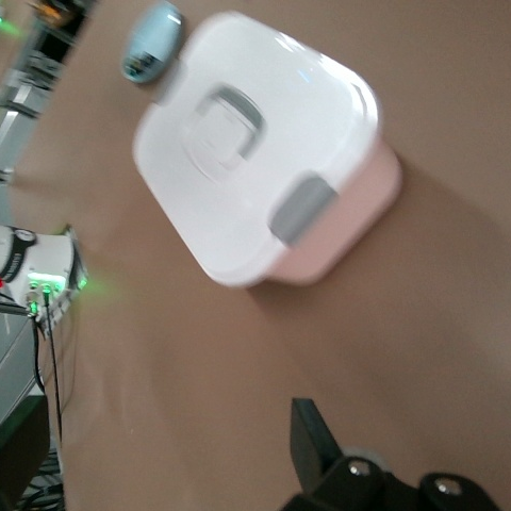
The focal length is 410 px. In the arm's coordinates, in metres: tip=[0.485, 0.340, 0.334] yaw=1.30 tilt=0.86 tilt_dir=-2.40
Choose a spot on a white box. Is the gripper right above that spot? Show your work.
White box: pixel (261, 149)
Going straight down, the gripper lands at: (435, 387)
Error right in the picture ≈ -0.090 m
Error up in the picture ≈ 0.244 m
Picture right, in the arm's axes = (cos(yaw), sin(yaw)) = (cos(1.30), sin(1.30)) = (0.267, 0.964)
Picture up, in the arm's axes = (-sin(yaw), cos(yaw)) = (-0.964, 0.267)
Move = error right · picture right + error up · picture up = -0.090 · (0.267, 0.964) + 0.244 · (-0.964, 0.267) = (-0.259, -0.022) m
Goal = tip + move = (0.485, 0.340) + (-0.259, -0.022) = (0.226, 0.318) m
Distance to move = √((-0.259)² + (-0.022)²) = 0.260 m
Lined up (within 0.02 m)? 0.260 ≥ 0.02, so no
